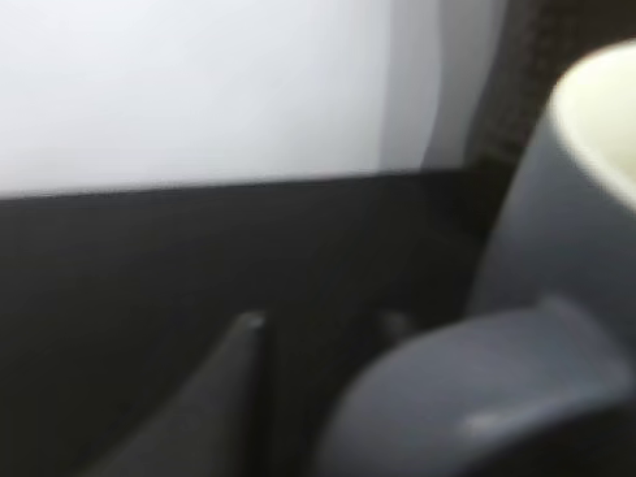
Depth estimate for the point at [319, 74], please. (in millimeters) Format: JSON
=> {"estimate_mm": 208}
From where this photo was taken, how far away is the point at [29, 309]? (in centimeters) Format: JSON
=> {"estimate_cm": 16.7}
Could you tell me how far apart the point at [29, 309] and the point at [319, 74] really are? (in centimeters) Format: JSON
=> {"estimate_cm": 11.2}
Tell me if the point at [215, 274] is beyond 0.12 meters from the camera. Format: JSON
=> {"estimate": true}
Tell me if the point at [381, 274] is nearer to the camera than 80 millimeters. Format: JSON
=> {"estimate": false}
